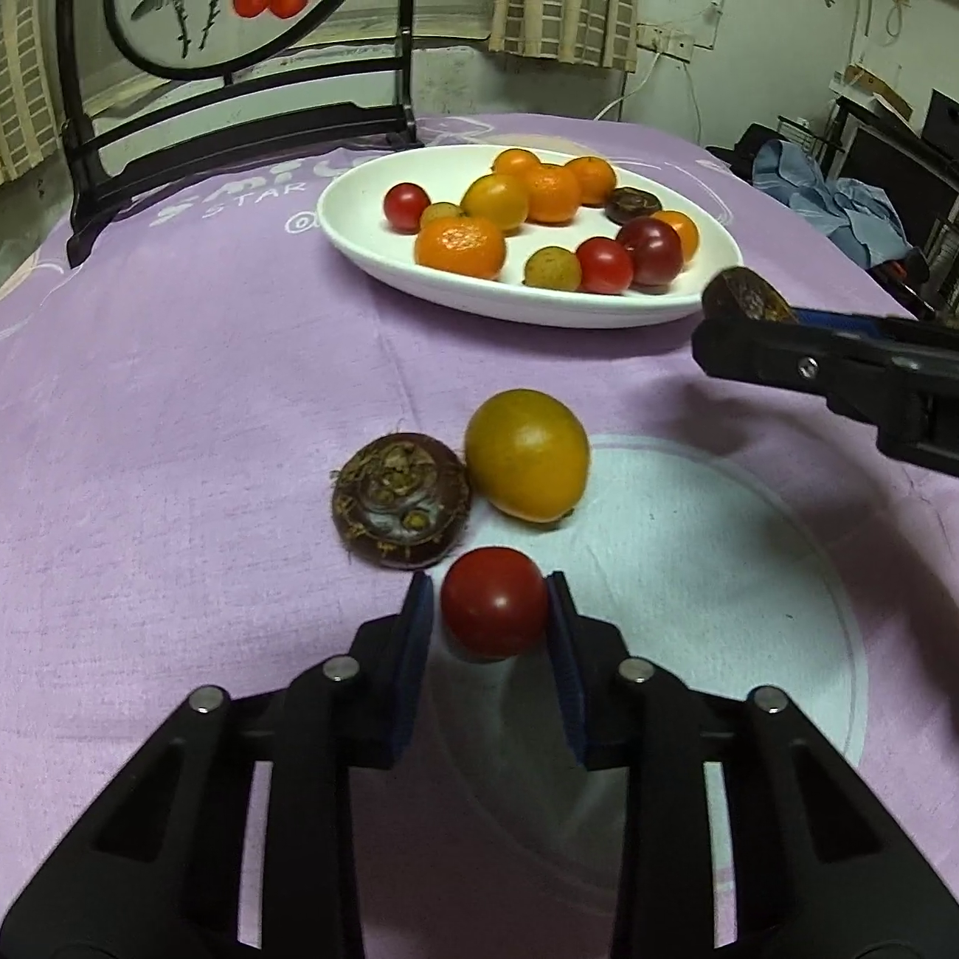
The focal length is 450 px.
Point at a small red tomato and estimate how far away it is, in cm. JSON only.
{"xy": [493, 602], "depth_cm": 10.2}
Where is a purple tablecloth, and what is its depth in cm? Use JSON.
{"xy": [189, 383], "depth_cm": 16.2}
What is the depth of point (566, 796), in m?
0.092
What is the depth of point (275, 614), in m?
0.114
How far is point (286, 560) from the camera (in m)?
0.124
